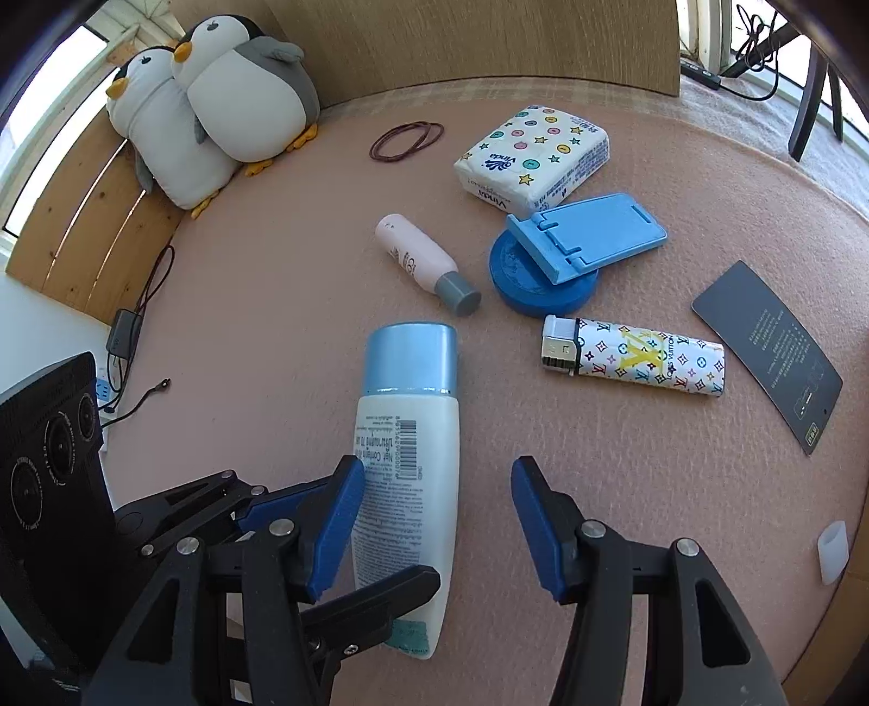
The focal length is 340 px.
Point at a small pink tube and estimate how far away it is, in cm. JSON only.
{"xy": [414, 251], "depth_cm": 15.3}
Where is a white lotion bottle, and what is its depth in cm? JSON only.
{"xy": [405, 440], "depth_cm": 11.9}
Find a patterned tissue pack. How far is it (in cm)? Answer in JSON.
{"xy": [529, 163], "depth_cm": 13.3}
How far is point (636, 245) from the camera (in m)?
0.12
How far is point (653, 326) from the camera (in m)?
0.12
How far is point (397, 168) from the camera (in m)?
0.20
